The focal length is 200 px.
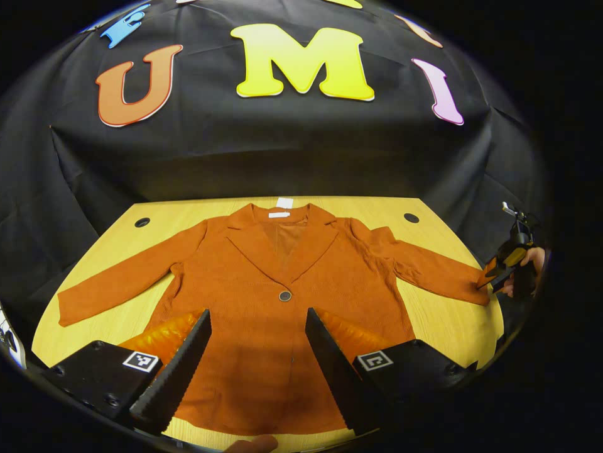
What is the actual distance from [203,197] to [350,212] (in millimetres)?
458

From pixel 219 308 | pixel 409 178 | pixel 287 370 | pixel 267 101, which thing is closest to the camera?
pixel 287 370

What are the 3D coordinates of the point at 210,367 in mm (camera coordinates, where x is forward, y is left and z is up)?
(186, 109, -218)

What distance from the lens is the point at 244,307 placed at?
288 millimetres

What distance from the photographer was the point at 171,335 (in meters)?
0.082

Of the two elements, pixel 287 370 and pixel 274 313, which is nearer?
pixel 287 370

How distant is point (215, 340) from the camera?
0.228 meters

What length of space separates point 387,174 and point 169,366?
2.186 feet

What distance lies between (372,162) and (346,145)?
0.356ft

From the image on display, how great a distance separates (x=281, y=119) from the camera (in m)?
0.425

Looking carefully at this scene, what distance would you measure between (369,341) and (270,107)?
51.2 centimetres

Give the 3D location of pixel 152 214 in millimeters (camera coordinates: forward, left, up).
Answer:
(513, 472, 47)

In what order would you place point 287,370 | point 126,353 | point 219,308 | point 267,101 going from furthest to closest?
1. point 267,101
2. point 219,308
3. point 287,370
4. point 126,353

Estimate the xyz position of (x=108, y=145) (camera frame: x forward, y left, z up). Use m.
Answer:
(0.355, 0.574, 0.304)

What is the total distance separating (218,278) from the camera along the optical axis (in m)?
0.336

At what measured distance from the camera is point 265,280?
13.53 inches

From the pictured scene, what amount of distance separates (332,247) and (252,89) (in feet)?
1.503

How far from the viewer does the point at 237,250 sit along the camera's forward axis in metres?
0.411

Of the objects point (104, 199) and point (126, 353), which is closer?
point (126, 353)

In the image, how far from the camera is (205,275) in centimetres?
33.9

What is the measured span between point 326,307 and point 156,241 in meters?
0.438

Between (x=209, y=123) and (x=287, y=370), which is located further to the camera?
(x=209, y=123)

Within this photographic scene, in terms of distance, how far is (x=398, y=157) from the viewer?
52.5 cm
